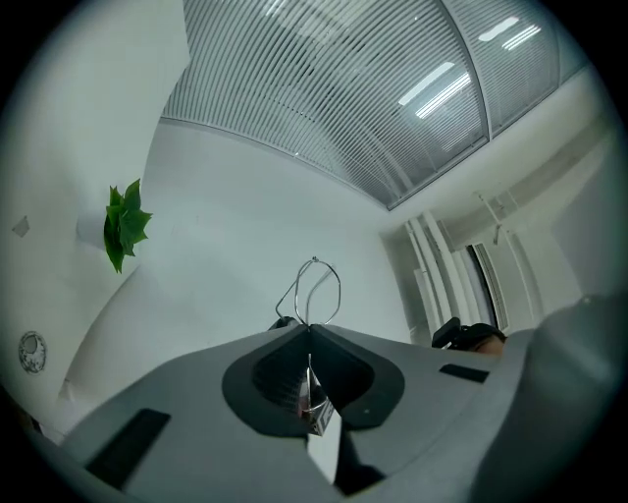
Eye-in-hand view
What distance separates the point at (201, 184) from the camera?
approx. 0.593 m
Say whether the point at (311, 234) sits closer to the lens than the point at (211, 275) does.
no
Which of the point at (303, 312) or the point at (381, 210) is the shorter distance from the camera?
the point at (303, 312)
distance the point at (211, 275) and the point at (201, 184)
approx. 0.467 m
Camera-to-point at (428, 164) range?
approx. 0.824 m
